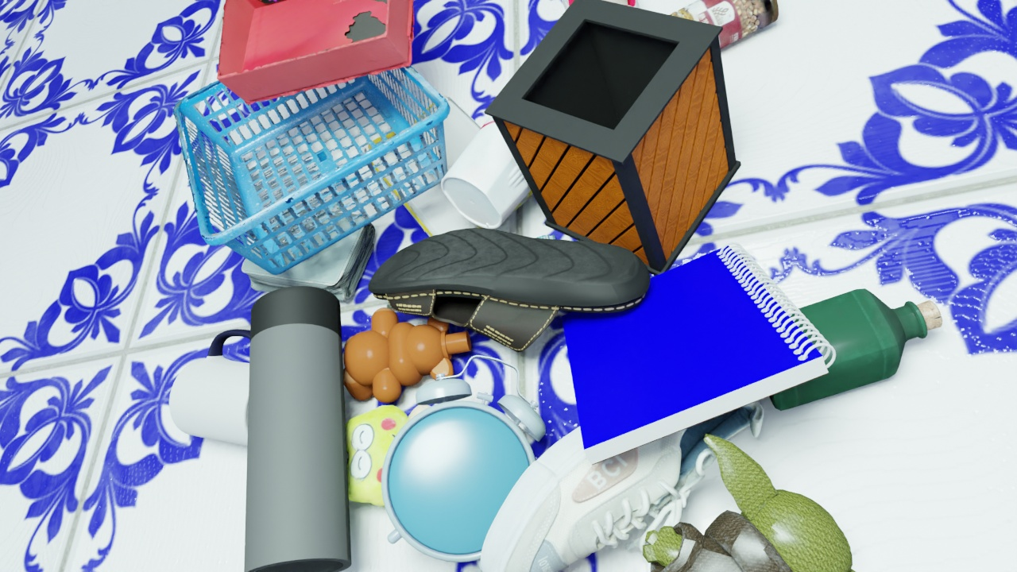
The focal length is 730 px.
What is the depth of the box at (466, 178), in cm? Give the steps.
Edges: (490, 121), (446, 232)
Real span across the view ≈ 13.3 cm
Span in pixels = √((490 - 446)² + (232 - 121)²) = 119 px
Depth = focal length · real span / span in pixels = 730 · 13.3 / 119 = 81.6 cm
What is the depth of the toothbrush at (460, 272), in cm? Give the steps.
Edges: (378, 268), (536, 262)
Real span across the view ≈ 16.0 cm
Span in pixels = √((536 - 378)² + (268 - 262)²) = 158 px
Depth = focal length · real span / span in pixels = 730 · 16.0 / 158 = 73.9 cm
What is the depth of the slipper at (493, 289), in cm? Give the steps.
Edges: (372, 275), (637, 305)
Real span across the view ≈ 24.5 cm
Span in pixels = √((637 - 372)² + (305 - 275)²) = 267 px
Depth = focal length · real span / span in pixels = 730 · 24.5 / 267 = 67.0 cm
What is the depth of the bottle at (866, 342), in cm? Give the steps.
Edges: (774, 406), (939, 311)
Real span across the view ≈ 14.3 cm
Span in pixels = √((939 - 774)² + (406 - 311)²) = 190 px
Depth = focal length · real span / span in pixels = 730 · 14.3 / 190 = 54.9 cm
